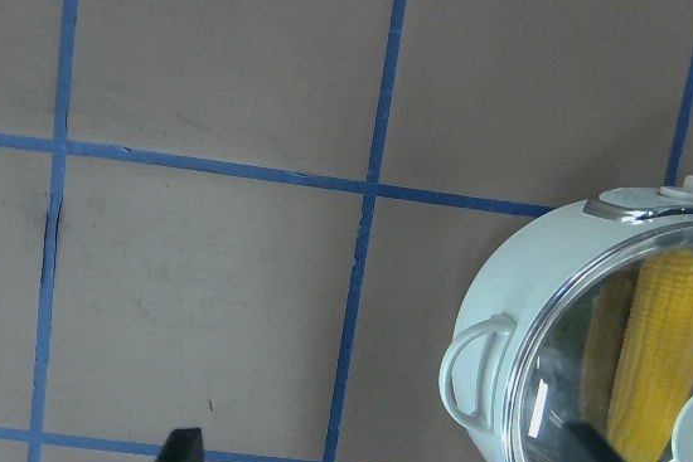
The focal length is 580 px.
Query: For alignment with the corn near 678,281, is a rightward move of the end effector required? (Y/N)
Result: Y.
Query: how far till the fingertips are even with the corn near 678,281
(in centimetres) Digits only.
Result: 22.7
